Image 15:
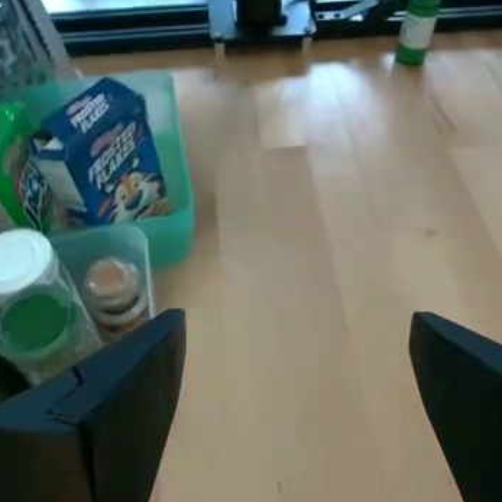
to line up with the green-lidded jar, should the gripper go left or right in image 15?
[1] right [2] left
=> 2
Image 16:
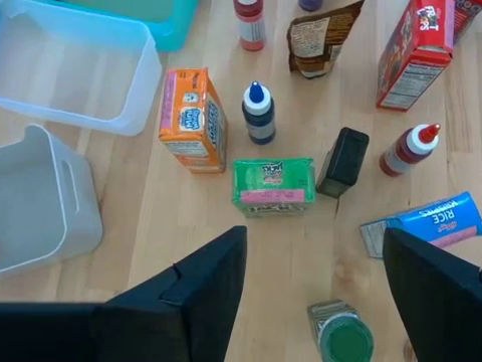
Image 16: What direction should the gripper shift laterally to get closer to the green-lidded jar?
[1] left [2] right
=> 2
